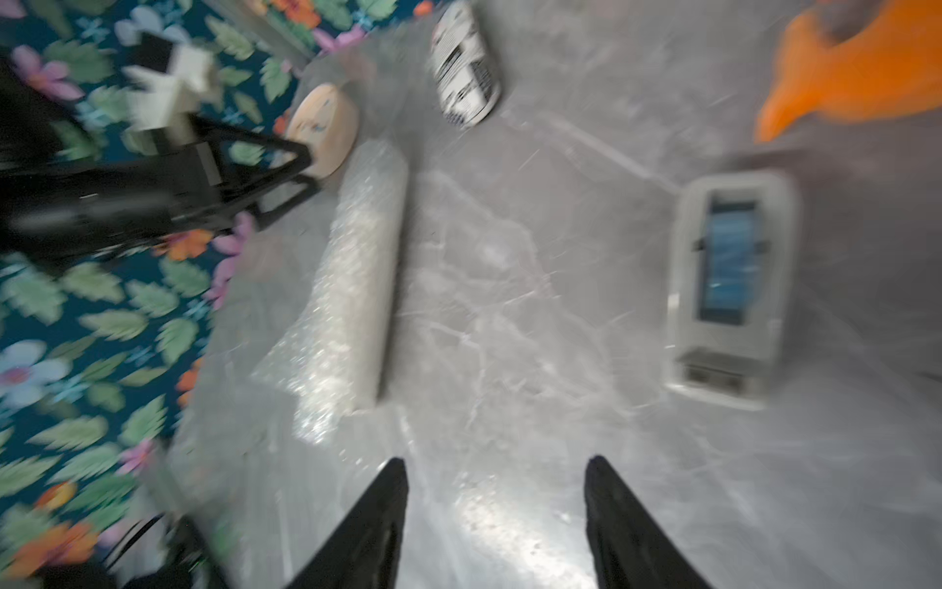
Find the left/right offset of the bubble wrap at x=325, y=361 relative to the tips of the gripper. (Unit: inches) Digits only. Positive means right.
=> -5.7
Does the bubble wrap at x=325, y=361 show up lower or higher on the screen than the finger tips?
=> higher
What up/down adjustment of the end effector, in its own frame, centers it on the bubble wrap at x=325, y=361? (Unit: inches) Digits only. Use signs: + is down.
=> 3.9
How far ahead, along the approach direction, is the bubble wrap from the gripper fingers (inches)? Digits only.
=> 6.8
